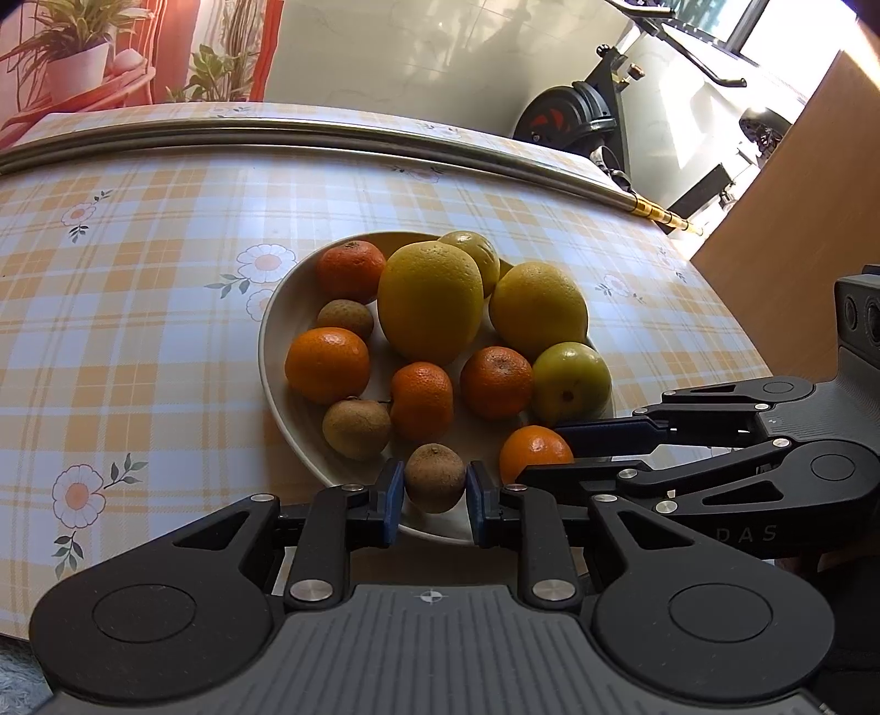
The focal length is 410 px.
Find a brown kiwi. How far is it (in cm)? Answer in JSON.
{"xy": [356, 428], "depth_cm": 16.4}
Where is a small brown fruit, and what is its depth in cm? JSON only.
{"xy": [435, 470], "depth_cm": 14.5}
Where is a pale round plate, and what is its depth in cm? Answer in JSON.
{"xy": [291, 311], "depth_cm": 19.9}
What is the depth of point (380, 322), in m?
0.20
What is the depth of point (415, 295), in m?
0.19
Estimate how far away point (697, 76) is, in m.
0.87
